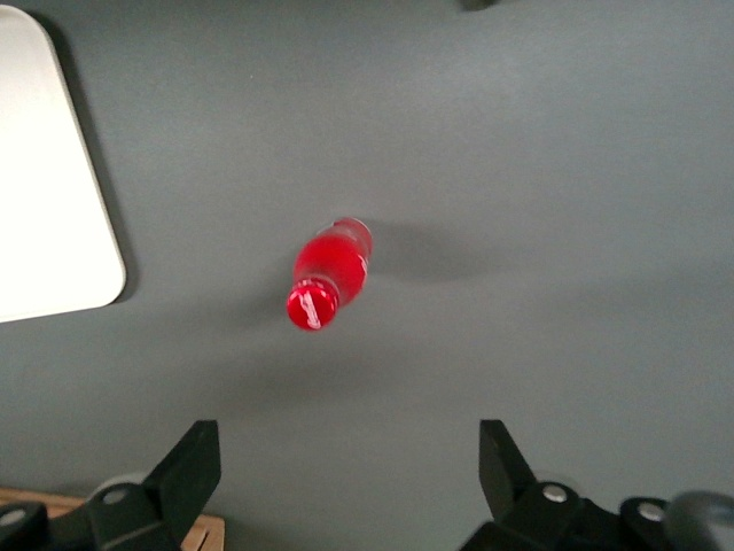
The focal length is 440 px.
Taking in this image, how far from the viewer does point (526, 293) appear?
0.417m

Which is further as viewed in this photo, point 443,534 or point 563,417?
point 443,534

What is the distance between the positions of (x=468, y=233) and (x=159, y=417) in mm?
363

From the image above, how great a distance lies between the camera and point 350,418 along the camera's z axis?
45.3 cm

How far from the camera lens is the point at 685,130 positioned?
0.377m

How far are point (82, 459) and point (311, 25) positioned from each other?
1.617ft

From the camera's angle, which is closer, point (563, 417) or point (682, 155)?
point (682, 155)

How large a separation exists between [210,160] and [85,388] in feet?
0.889

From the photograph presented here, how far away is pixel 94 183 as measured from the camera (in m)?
0.395

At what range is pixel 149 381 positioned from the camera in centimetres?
44.6

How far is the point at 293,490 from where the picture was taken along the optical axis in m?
0.475

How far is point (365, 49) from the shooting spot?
0.366 metres

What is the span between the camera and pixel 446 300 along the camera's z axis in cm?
42.0

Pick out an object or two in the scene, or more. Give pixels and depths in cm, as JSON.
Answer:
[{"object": "cap", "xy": [311, 304], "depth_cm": 23.2}]

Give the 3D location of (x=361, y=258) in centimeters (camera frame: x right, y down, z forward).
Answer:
(-0.7, -1.2, 30.6)

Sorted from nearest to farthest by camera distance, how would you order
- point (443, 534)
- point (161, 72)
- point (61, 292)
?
point (161, 72), point (61, 292), point (443, 534)

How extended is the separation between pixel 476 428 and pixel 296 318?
0.972 feet

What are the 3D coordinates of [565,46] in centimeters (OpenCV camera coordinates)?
(16.1, -19.0, 36.3)
